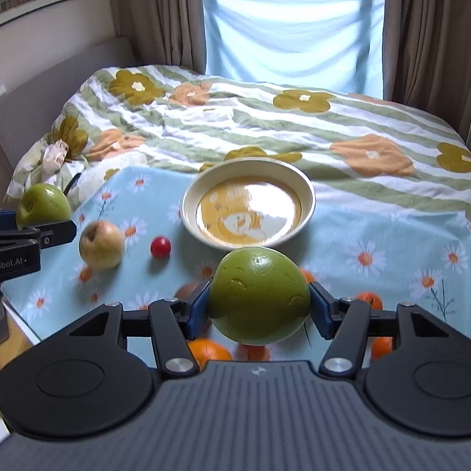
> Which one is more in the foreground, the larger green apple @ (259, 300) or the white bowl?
larger green apple
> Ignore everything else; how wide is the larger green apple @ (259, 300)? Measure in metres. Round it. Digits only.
0.05
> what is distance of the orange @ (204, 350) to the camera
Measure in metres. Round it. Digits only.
0.23
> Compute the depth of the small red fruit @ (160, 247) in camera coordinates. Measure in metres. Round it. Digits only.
0.35
